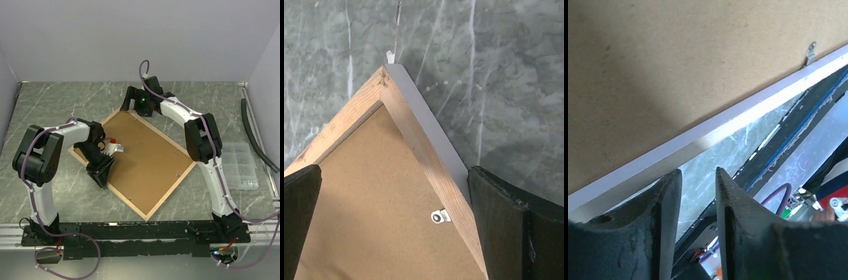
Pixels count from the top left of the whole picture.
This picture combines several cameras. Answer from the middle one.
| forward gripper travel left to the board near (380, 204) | 7mm |
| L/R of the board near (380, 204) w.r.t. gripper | left |
